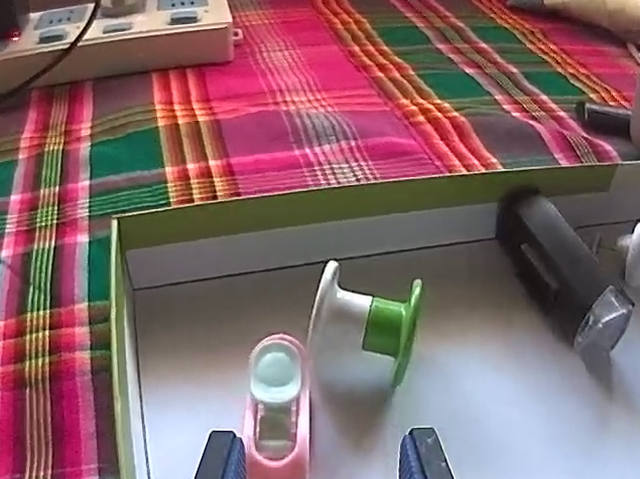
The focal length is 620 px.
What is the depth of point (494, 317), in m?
0.221
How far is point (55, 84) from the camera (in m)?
0.342
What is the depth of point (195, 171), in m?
0.276
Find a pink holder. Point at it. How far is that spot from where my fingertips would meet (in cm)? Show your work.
Where the fingertips would meet: at (318, 452), depth ≈ 13.1 cm
Pink holder: at (277, 370), depth ≈ 17.3 cm
Forward = object depth − fingertip depth = 17.3 − 13.1 = 4.2 cm
Right of the fingertips ≈ -1.1 cm
Down from the fingertips ≈ -1.2 cm
Distance = √(forward² + right² + down²) = √(4.2² + (-1.1)² + (-1.2)²) = 4.5 cm
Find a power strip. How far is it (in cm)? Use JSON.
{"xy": [176, 30], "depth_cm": 34.0}
